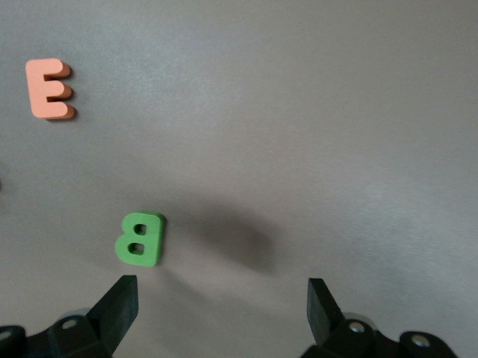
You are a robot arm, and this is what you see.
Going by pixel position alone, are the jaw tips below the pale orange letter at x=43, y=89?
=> yes
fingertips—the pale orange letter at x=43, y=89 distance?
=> 15.1 cm
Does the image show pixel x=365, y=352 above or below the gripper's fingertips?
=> below
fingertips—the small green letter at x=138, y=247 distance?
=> 5.8 cm
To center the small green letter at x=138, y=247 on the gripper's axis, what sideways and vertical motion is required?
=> left 5.2 cm and up 2.1 cm
